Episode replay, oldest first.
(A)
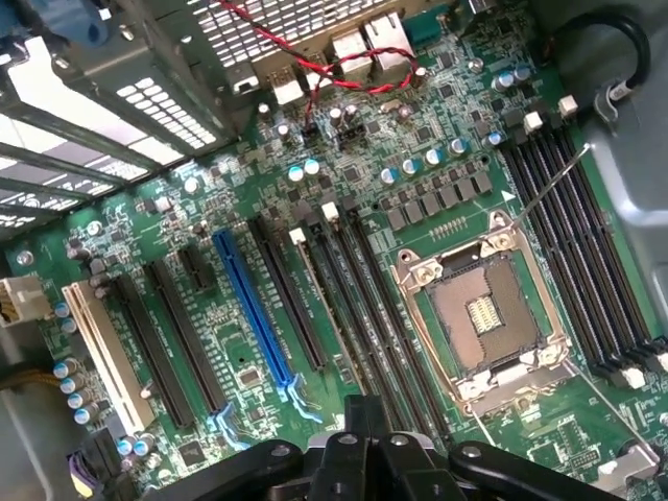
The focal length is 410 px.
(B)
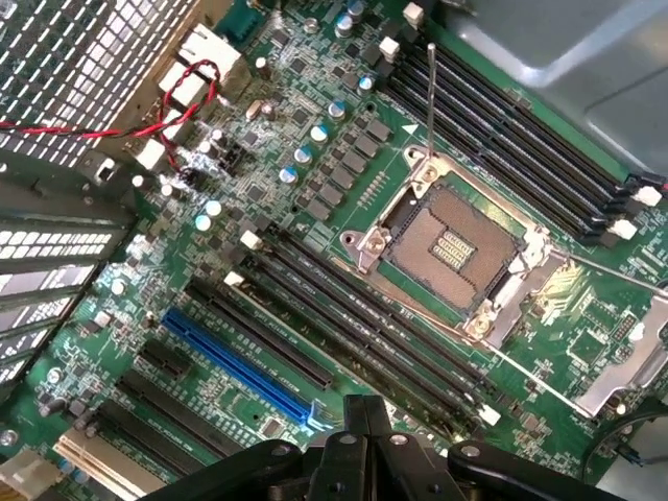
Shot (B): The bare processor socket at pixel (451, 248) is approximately 5.8cm in width.
